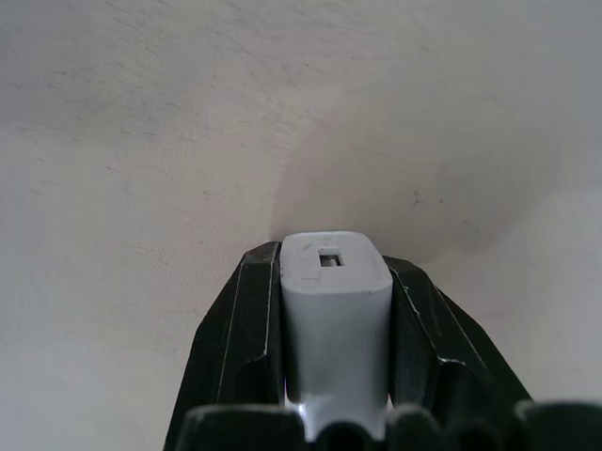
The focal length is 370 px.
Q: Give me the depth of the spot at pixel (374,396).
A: Roughly 8 centimeters.
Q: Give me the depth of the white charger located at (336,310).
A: Roughly 7 centimeters.
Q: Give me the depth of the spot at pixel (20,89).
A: Roughly 9 centimeters.
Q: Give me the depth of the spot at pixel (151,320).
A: Roughly 11 centimeters.
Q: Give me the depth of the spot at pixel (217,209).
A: Roughly 10 centimeters.
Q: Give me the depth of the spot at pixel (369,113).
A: Roughly 9 centimeters.
